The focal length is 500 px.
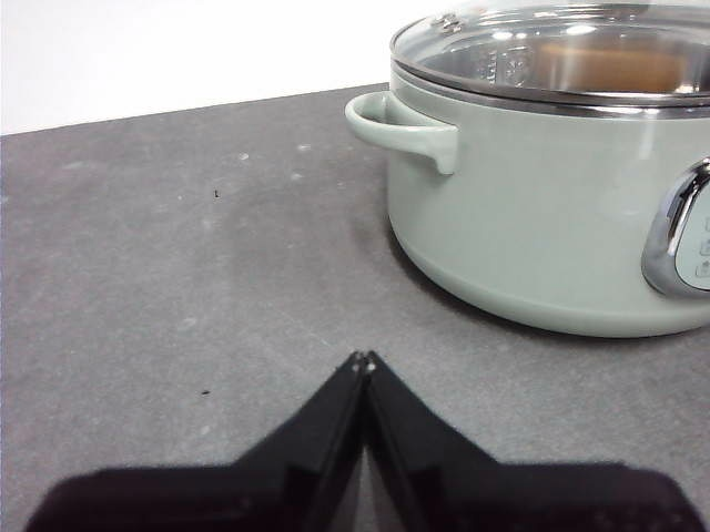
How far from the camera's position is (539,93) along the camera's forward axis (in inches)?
8.24

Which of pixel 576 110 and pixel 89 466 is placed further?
pixel 89 466

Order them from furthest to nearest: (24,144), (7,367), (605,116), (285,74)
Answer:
(285,74), (24,144), (7,367), (605,116)

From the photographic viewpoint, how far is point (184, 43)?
653 millimetres

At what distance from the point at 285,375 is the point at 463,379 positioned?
0.316 ft

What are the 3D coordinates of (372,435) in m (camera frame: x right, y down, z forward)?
(0.002, 0.035, 0.105)

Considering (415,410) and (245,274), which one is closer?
(415,410)

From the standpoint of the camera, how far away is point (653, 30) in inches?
13.97

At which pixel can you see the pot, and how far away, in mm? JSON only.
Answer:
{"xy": [555, 188], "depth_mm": 221}

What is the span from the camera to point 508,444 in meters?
0.234

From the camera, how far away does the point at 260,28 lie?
0.666 m

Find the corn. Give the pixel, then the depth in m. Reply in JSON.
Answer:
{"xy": [609, 67], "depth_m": 0.373}

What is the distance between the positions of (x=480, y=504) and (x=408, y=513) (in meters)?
0.026

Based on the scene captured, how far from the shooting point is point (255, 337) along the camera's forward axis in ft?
1.001

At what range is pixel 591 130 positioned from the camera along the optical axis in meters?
0.203

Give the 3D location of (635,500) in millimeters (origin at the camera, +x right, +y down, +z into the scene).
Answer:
(28, 24, 53)

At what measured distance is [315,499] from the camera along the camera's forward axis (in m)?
0.071

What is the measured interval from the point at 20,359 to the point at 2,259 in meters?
0.136

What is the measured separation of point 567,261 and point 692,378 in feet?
0.314
